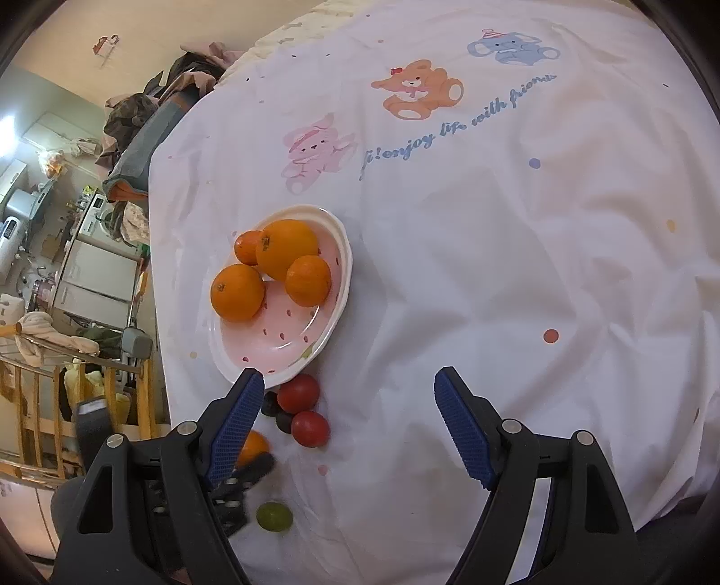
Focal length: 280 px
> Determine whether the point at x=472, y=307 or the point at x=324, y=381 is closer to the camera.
The point at x=472, y=307.
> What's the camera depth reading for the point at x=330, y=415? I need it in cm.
Roughly 21.3 cm.
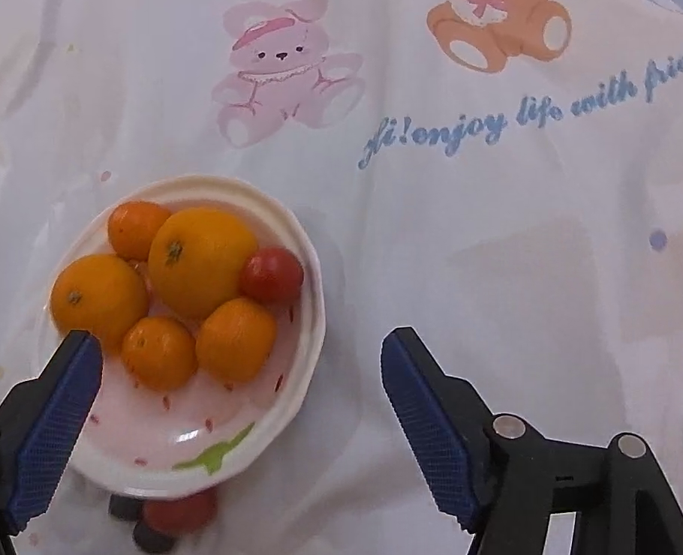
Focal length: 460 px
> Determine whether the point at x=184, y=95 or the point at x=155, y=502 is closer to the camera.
The point at x=155, y=502.
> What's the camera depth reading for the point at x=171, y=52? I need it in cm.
Roughly 33.6 cm.
